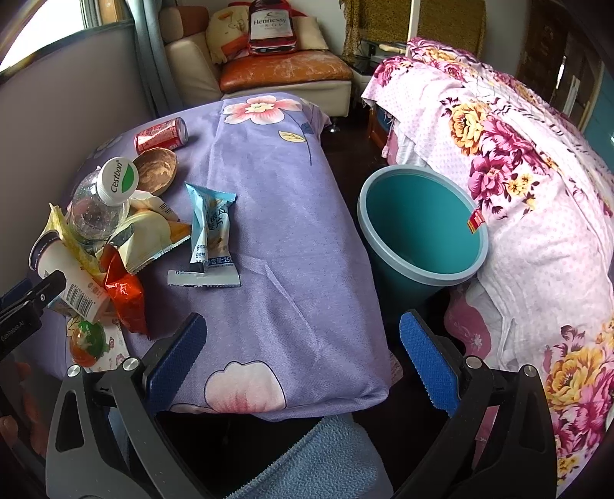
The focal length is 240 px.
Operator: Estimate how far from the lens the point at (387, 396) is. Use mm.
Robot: 170 mm
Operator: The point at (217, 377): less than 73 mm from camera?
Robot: no
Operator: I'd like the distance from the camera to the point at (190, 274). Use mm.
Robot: 205 mm
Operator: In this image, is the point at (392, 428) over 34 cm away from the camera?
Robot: yes
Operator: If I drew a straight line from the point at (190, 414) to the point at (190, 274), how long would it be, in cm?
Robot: 13.4 cm
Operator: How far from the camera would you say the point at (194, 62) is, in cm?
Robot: 70.5 cm
